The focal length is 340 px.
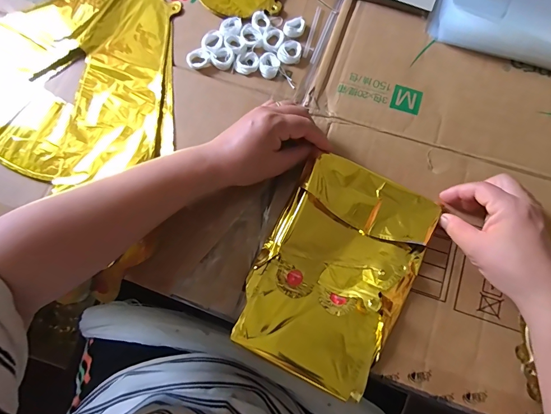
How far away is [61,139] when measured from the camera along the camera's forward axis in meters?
0.40

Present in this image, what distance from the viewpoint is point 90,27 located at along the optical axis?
1.434ft

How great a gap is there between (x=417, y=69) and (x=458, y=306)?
275 millimetres

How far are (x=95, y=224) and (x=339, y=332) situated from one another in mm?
238

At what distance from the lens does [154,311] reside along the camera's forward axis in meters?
0.53

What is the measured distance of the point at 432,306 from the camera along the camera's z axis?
0.34m

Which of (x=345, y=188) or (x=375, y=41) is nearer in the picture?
(x=345, y=188)

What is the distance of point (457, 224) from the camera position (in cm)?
32.5

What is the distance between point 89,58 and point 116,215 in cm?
25.4

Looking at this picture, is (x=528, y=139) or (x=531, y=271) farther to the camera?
(x=528, y=139)

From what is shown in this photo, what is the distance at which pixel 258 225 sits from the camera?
37.4 cm

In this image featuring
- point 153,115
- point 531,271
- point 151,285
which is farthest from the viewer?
point 153,115

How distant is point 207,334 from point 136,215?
27.1cm

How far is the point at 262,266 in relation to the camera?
354 millimetres

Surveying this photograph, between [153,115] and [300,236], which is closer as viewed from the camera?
[300,236]

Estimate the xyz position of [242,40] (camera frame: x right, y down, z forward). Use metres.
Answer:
(-0.041, -0.209, 0.422)

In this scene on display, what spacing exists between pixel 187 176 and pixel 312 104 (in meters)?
0.18

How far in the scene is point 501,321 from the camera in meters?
0.33

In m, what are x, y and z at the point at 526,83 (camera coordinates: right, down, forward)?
(0.302, -0.148, 0.391)

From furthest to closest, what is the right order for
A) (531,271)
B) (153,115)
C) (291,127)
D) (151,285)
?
(153,115) → (151,285) → (291,127) → (531,271)

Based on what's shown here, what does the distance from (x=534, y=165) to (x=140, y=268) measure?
436mm

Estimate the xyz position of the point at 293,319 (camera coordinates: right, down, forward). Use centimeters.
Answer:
(1.9, 11.0, 33.8)

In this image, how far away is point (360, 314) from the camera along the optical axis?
0.34 meters
